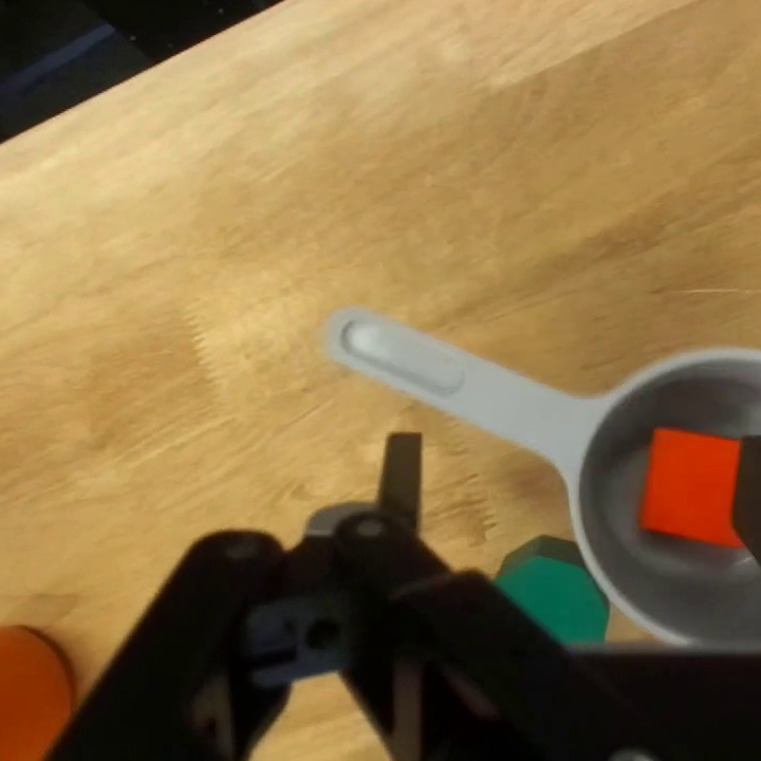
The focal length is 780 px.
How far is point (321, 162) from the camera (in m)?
0.299
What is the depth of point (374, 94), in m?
0.296
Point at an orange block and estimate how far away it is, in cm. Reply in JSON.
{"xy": [687, 487], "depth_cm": 23.9}
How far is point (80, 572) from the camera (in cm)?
31.1
